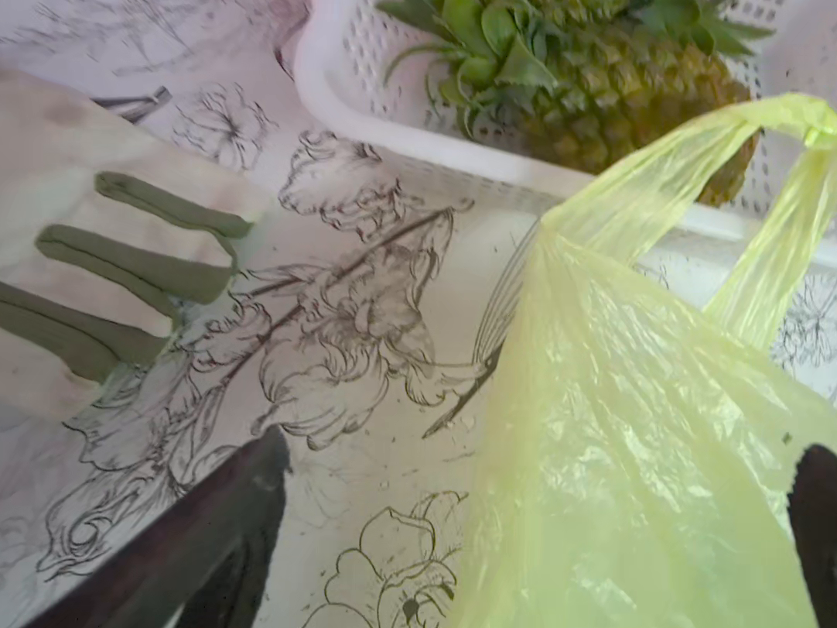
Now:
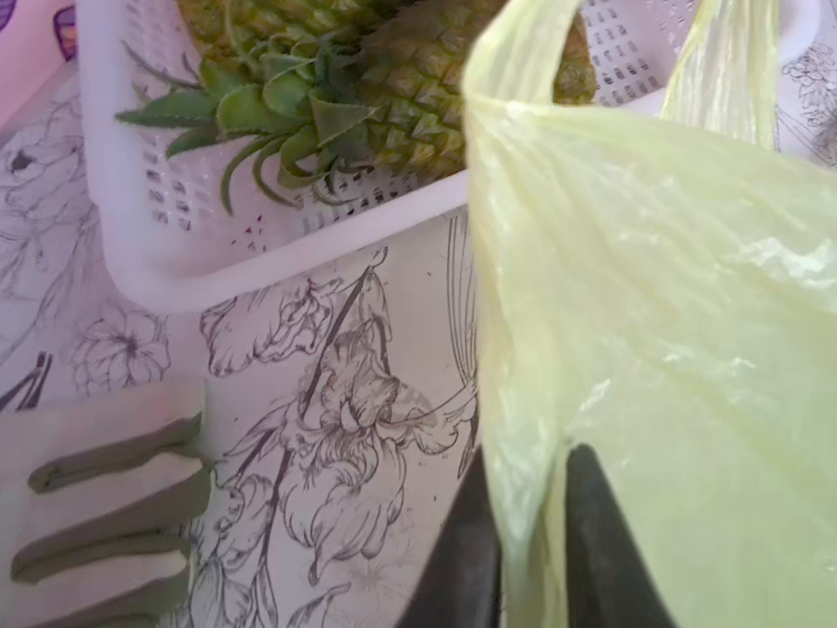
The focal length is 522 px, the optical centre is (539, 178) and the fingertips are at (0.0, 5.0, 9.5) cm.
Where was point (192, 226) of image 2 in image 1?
[358, 70]
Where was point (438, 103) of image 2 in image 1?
[609, 114]
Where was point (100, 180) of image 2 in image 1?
out of view
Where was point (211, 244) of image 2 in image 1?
[361, 93]
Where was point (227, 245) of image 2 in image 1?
[368, 104]
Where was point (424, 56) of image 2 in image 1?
[621, 70]
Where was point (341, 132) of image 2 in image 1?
[521, 81]
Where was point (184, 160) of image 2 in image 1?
[380, 19]
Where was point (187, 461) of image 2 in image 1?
[222, 252]
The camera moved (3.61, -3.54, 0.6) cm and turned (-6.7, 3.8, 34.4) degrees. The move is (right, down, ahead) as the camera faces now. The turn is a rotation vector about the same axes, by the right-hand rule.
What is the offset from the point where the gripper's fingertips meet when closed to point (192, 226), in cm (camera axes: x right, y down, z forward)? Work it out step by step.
Match in image 1: (358, 70)
Lens distortion: small, but non-square pixels can throw off triangulation
Depth ~ 25.4 cm
Right of the camera ~ -16.8 cm
Down from the camera ~ 2.2 cm
From the fingertips = (right, down, depth) - fingertips = (-16.8, 2.2, 25.4) - (0.0, 5.0, 9.5) = (-16.8, -2.8, 15.9) cm
Between the fingers? no
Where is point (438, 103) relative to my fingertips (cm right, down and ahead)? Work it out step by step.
Match in image 1: (609, 114)
Lens distortion: small
Without the rotation = (609, 114) rotated by (6.7, -3.8, -34.4) degrees = (510, 36)
Disparity in x = 510 - 438 = 72 px
Pixels from centre = 510 - 539 = -29 px
Depth = (focal length * move right - pixels from centre * move ahead) / disparity = (522 * 3.61 - (-29) * 0.6) / 72 = (1884.42 - (-17.4)) / 72 = 1901.82 / 72 = 26.4 cm
Right of the camera ~ -5.1 cm
Down from the camera ~ -3.5 cm
From the fingertips = (right, down, depth) - fingertips = (-5.1, -3.5, 26.4) - (0.0, 5.0, 9.5) = (-5.1, -8.5, 16.9) cm
Between the fingers? no
